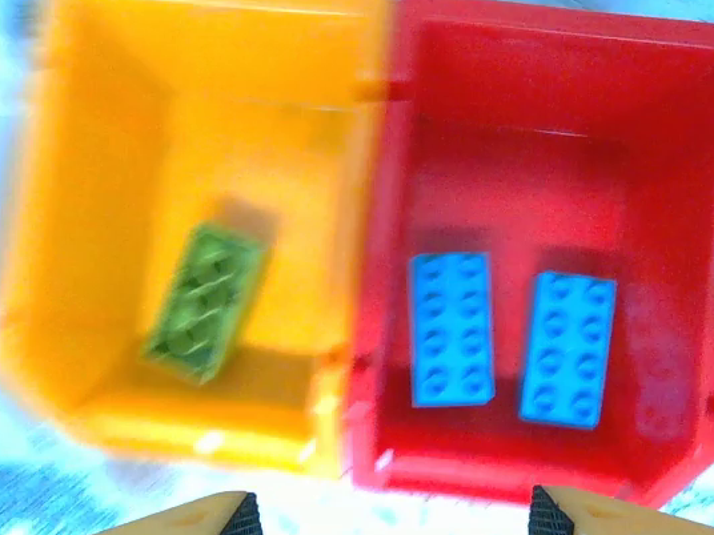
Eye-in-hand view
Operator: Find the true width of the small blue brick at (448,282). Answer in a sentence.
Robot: In reality, the small blue brick at (448,282) is 3.4 cm wide.
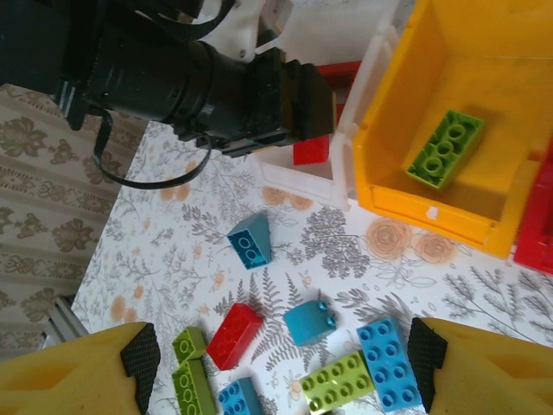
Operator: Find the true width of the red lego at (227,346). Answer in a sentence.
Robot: In reality, the red lego at (227,346) is 3.6 cm wide.
